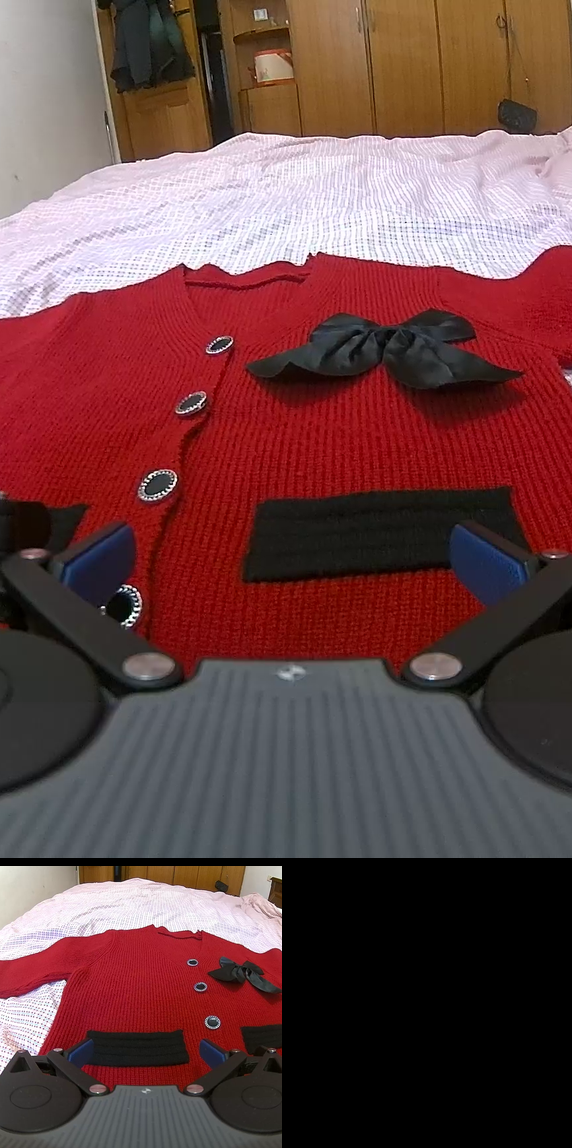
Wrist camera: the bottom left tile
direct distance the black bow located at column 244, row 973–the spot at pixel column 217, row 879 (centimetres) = 271.4
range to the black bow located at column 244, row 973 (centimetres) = 28.7
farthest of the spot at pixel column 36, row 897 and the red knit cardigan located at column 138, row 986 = spot at pixel column 36, row 897
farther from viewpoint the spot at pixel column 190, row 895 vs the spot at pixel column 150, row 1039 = spot at pixel column 190, row 895
